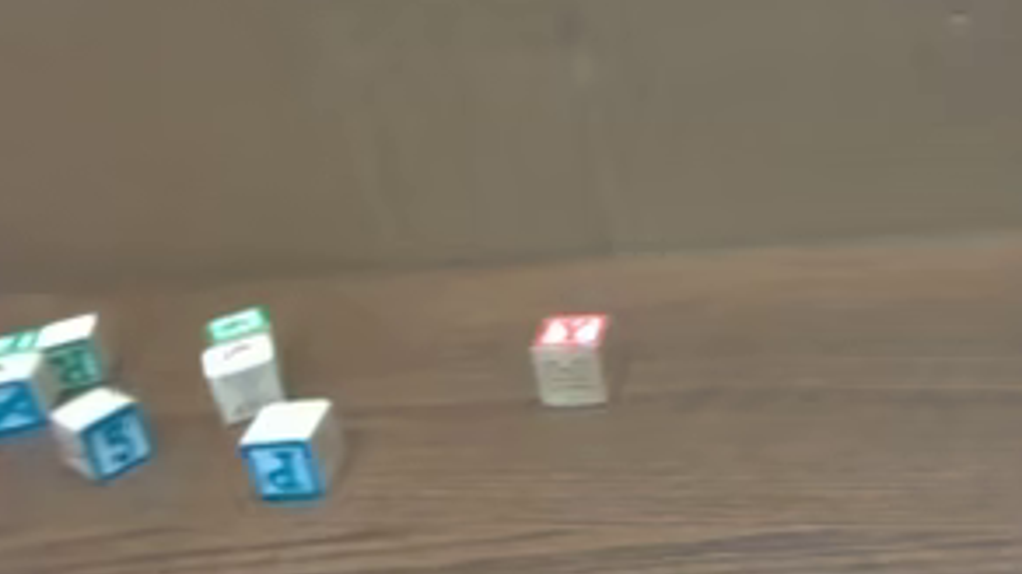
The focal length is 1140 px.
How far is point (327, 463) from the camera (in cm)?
48.4
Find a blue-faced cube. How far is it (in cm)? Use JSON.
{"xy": [15, 386], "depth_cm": 57.7}
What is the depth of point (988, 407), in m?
0.453
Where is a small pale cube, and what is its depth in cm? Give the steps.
Pixel: (99, 428)
Opposite edges: (63, 453), (141, 414)
Size in the image = √((141 - 63)² + (453 - 414)²) = 87 px
True size ≈ 3.9 cm
Depth = focal length × true size / size in the image = 1140 × 3.9 / 87 = 51.1 cm
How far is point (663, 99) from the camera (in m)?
0.605
